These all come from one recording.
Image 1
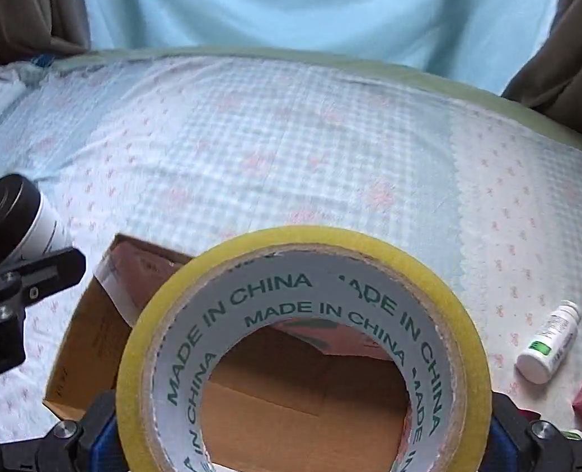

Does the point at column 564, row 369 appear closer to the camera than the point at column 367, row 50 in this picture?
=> yes
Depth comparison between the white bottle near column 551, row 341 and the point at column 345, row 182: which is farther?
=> point at column 345, row 182
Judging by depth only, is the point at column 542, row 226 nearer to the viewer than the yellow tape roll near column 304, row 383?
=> no
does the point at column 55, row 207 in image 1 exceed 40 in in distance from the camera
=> no
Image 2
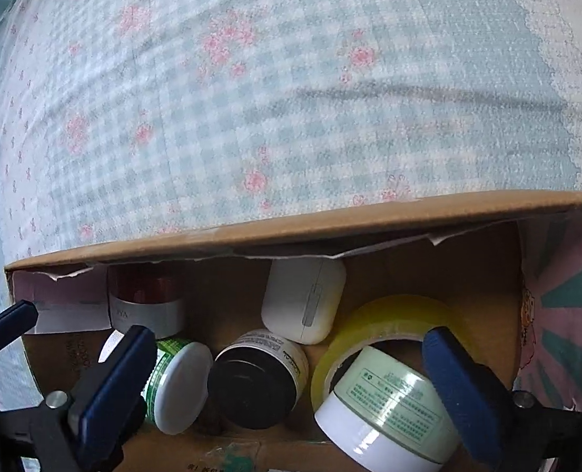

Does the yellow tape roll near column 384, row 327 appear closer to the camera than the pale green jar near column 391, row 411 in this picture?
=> no
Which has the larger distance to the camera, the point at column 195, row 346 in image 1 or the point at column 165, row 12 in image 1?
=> point at column 165, row 12 in image 1
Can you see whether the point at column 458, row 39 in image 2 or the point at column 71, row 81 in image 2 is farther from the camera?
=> point at column 71, row 81 in image 2
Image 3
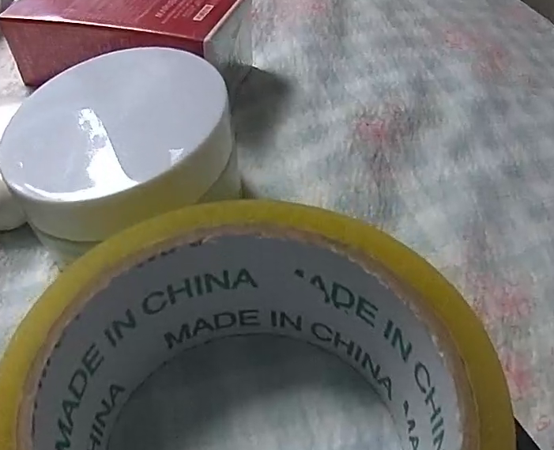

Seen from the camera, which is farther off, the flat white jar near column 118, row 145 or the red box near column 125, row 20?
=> red box
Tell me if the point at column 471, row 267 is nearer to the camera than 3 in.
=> no
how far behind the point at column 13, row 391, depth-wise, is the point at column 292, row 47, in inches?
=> 5.4
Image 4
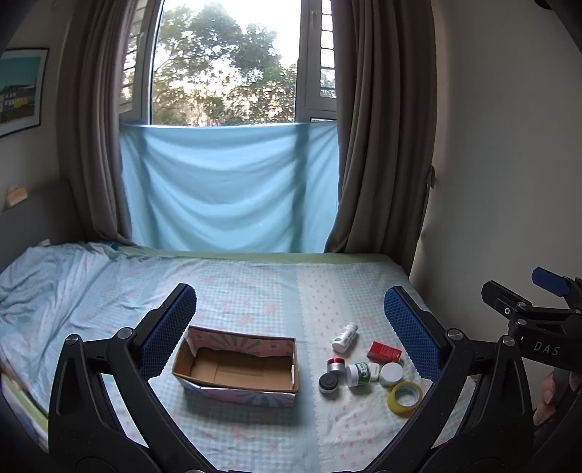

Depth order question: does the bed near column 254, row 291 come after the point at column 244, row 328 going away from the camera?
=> yes
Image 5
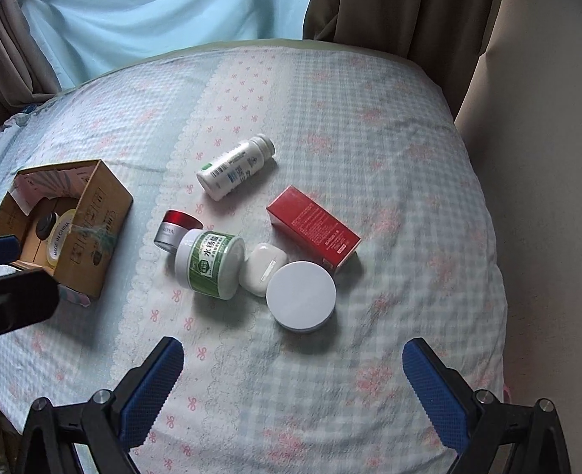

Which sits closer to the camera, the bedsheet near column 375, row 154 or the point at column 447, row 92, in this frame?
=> bedsheet near column 375, row 154
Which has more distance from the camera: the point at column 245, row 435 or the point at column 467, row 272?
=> point at column 467, row 272
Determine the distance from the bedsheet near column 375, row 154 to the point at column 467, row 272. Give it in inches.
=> 8.2
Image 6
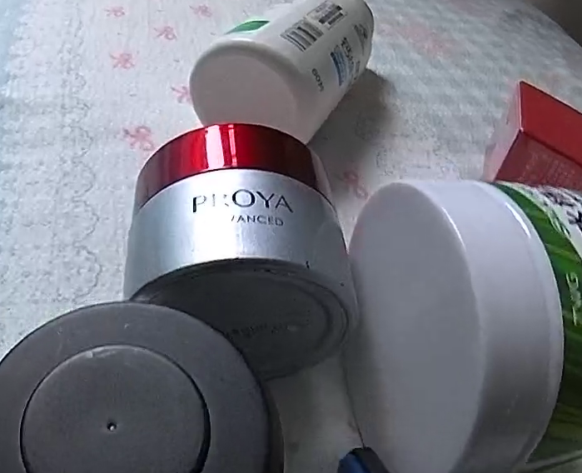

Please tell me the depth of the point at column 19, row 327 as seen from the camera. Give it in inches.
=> 4.7
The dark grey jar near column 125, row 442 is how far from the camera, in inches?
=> 2.6
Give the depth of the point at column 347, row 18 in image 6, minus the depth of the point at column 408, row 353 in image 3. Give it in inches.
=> 3.8
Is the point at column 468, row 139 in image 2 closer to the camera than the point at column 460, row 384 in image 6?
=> no
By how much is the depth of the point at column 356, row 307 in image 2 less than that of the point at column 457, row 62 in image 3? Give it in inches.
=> 1.6
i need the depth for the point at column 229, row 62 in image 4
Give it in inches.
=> 35.9
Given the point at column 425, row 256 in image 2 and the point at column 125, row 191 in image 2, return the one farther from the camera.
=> point at column 125, row 191 in image 2
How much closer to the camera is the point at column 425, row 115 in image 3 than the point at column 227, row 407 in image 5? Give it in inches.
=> 1.3
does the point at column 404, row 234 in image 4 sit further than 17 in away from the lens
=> yes
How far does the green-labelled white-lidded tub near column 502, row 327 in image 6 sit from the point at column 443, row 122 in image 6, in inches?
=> 6.6
